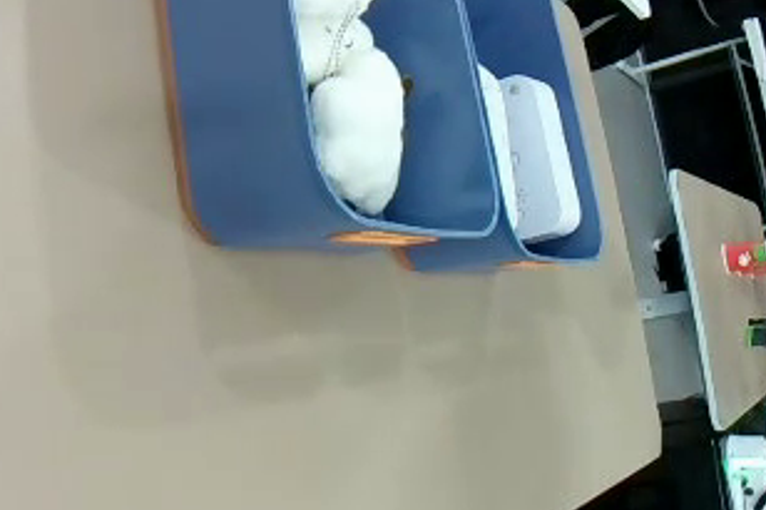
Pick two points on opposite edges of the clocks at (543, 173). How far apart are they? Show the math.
True size ≈ 13.4 cm
Edge pixels: (533, 78), (550, 236)
Apparent size = √((550 - 533)² + (236 - 78)²) = 159 px
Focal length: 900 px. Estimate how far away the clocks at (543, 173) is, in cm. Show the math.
Distance from the camera = focal length × true size / apparent size = 900 × 13.4 / 159 = 75.8 cm
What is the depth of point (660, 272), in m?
2.707
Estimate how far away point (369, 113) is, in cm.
53.2
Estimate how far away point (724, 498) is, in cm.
198.7
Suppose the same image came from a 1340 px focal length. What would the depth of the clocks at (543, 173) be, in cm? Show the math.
Distance from the camera = focal length × true size / apparent size = 1340 × 13.4 / 159 = 112.9 cm
